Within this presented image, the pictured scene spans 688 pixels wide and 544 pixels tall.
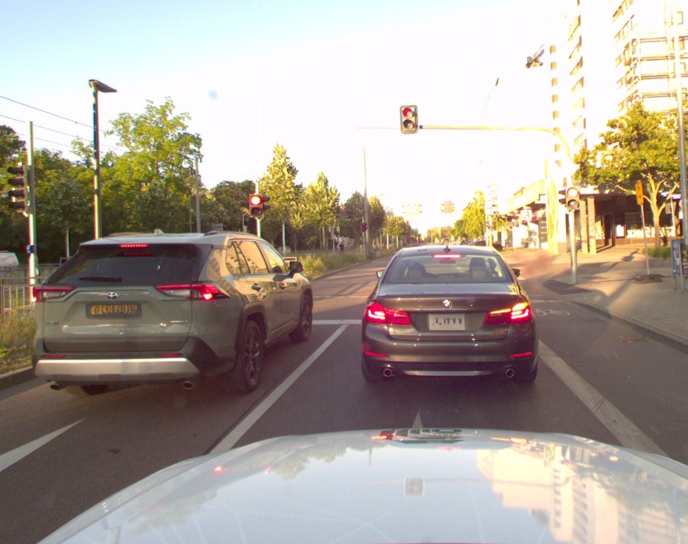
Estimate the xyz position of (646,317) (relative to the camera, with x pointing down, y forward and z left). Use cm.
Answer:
(78, 813, -521)

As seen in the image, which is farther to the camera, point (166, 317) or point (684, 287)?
point (684, 287)

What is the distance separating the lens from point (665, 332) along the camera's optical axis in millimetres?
6927

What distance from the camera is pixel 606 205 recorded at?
150ft

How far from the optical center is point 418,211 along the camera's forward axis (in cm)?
7367

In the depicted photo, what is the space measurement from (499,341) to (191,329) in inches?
108

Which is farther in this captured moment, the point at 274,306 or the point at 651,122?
the point at 651,122

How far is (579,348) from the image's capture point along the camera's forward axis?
263 inches

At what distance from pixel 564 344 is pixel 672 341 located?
1482mm

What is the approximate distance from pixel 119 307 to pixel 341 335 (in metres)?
4.10

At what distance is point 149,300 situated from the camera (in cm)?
472

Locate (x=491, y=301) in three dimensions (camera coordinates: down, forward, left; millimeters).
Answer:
(263, 4505, -1364)

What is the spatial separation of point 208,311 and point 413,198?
7144 cm

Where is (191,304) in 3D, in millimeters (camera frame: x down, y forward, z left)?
(264, 4698, 1304)

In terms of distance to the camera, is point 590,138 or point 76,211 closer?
point 76,211

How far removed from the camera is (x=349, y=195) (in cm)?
5206

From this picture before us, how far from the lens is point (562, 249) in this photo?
38736 mm

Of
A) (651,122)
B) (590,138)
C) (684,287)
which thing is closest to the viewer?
(684,287)

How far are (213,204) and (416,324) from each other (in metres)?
78.8

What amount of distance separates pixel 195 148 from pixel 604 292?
71186mm

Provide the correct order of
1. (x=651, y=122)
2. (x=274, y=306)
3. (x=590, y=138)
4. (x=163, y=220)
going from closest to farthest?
(x=274, y=306), (x=651, y=122), (x=163, y=220), (x=590, y=138)

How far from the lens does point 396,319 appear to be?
476 cm

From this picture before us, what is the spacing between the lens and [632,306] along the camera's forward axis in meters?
9.37
